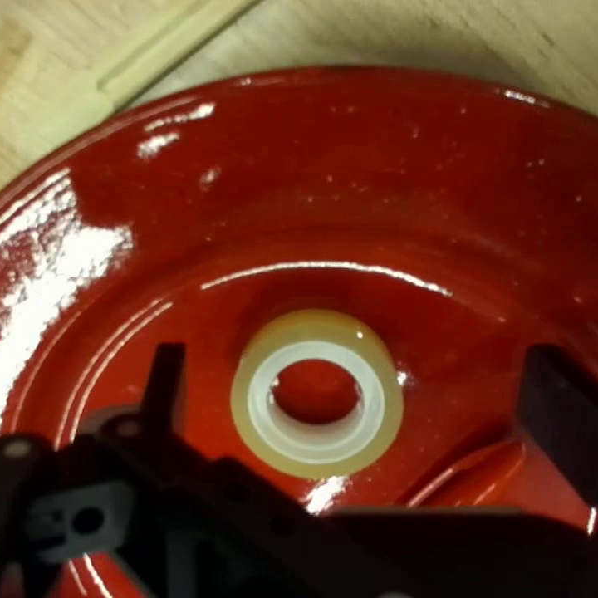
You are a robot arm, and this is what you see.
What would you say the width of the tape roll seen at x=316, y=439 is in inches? 1.8 in
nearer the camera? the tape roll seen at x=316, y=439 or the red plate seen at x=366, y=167 the red plate
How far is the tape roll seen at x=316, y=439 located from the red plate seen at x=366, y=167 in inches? 3.0 in
